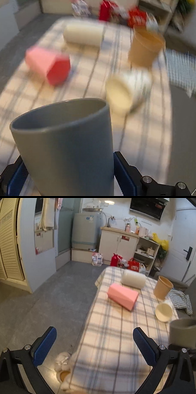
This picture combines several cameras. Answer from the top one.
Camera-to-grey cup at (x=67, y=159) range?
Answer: 6.0 centimetres
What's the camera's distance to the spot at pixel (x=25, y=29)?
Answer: 126.3 centimetres
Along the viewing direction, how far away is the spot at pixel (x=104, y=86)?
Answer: 28.9 centimetres
